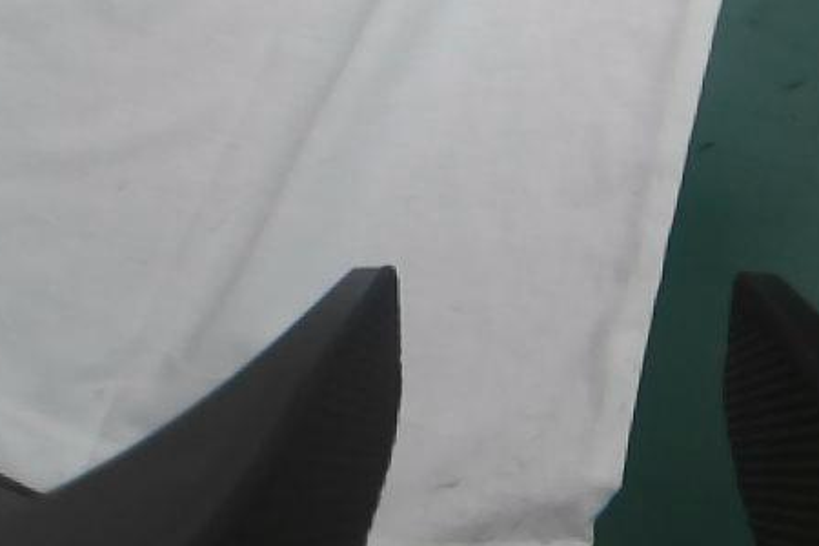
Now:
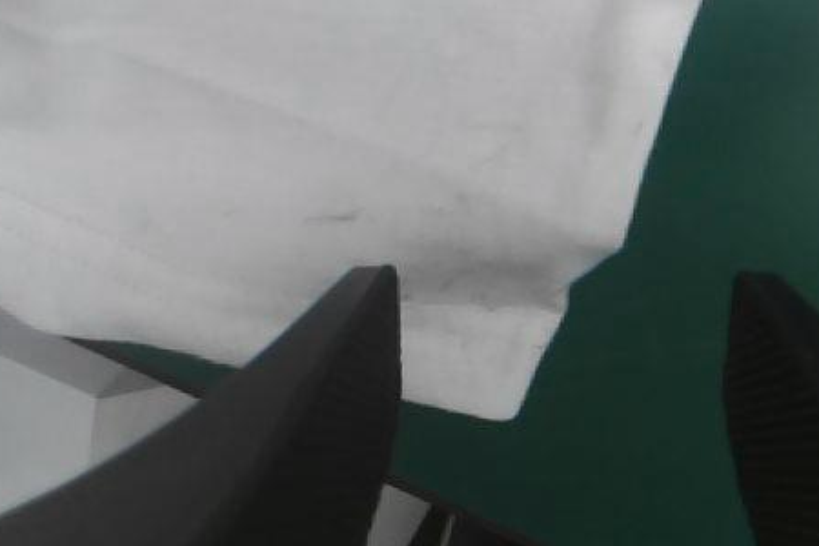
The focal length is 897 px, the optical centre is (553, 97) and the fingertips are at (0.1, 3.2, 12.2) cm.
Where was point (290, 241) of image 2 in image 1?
[420, 503]
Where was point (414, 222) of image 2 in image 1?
[493, 483]
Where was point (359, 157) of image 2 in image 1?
[457, 443]
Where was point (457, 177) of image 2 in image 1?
[517, 451]
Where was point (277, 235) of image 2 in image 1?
[410, 501]
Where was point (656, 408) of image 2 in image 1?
out of view
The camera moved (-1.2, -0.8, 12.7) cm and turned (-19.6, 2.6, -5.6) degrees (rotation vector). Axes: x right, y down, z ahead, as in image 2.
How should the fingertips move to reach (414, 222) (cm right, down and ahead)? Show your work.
Match in image 1: (493, 483)
Lens distortion: small
With the camera's turn undone = (493, 483) rotated by (19.6, -2.6, 5.6) degrees = (438, 147)
Shift in y = 147 - 222 = -75 px
Pixels from centre = 147 - 97 = 50 px
Depth = (focal length * move down - pixels from centre * move ahead) / shift = (897 * (-0.8) - 50 * 12.7) / (-75) = (-717.6 - 635) / (-75) = -1352.6 / (-75) = 18.0 cm
Right of the camera = (x - centre x) * depth / focal length = (414 - 553) * 18.0 / 897 = -2.8 cm
Down from the camera = (y - centre y) * depth / focal length = (222 - 97) * 18.0 / 897 = 2.5 cm
Offset = (right, down, depth) - fingertips = (-2.8, 2.5, 18.0) - (0.1, 3.2, 12.2) = (-2.9, -0.7, 5.8) cm
Between the fingers? no
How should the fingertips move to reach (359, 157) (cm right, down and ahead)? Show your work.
Match in image 1: (457, 443)
Lens distortion: small
With the camera's turn undone = (457, 443) rotated by (19.6, -2.6, 5.6) degrees = (406, 110)
Shift in x = 406 - 359 = 47 px
Pixels from centre = 406 - 553 = -147 px
Depth = (focal length * move right - pixels from centre * move ahead) / shift = (897 * (-1.2) - (-147) * 12.7) / 47 = (-1076.4 - (-1866.9)) / 47 = 790.5 / 47 = 16.8 cm
Right of the camera = (x - centre x) * depth / focal length = (359 - 553) * 16.8 / 897 = -3.6 cm
Down from the camera = (y - centre y) * depth / focal length = (157 - 97) * 16.8 / 897 = 1.1 cm
Offset = (right, down, depth) - fingertips = (-3.6, 1.1, 16.8) - (0.1, 3.2, 12.2) = (-3.7, -2.1, 4.6) cm
Between the fingers? no
